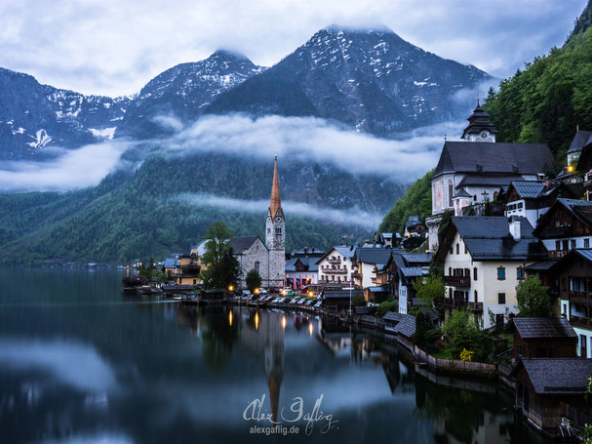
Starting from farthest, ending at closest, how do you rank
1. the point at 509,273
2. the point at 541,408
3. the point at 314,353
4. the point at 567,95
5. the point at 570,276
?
the point at 567,95
the point at 314,353
the point at 509,273
the point at 570,276
the point at 541,408

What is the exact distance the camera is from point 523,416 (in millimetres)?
27507

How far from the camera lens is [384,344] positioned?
51744mm

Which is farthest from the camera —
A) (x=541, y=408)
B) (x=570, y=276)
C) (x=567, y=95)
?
(x=567, y=95)

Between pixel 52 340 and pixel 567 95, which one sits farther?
pixel 567 95

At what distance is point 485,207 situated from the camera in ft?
193

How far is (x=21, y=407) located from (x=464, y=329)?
1253 inches

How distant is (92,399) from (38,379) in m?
8.89

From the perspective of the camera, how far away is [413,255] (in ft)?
214

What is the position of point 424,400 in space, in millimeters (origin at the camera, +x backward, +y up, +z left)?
(-32485, -11876, -8566)

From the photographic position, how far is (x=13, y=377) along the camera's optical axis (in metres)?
39.9

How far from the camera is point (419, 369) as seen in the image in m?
39.8

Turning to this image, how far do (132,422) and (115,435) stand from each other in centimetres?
225

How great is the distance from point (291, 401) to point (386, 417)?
680 cm

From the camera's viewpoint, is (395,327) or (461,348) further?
(395,327)

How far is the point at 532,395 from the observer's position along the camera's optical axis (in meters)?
26.4

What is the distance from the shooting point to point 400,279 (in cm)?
6200

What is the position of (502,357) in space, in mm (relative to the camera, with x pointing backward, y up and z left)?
(-35073, -9725, -14832)

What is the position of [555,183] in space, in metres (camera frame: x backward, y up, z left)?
(-48.61, 3.78, -25.77)

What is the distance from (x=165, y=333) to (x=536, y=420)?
46851 mm

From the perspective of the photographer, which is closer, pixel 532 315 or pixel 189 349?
pixel 532 315

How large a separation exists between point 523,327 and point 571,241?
10340 mm

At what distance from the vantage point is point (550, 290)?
35481 mm
